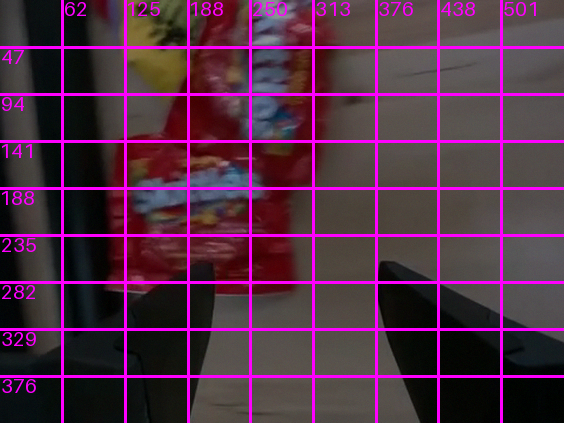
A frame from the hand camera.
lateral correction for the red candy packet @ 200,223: Left
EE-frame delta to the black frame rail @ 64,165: 9.9 cm left, 1.9 cm up and 6.8 cm forward
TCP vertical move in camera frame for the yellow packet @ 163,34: Up
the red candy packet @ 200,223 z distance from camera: 15.2 cm
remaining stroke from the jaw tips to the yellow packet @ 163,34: 6.4 cm
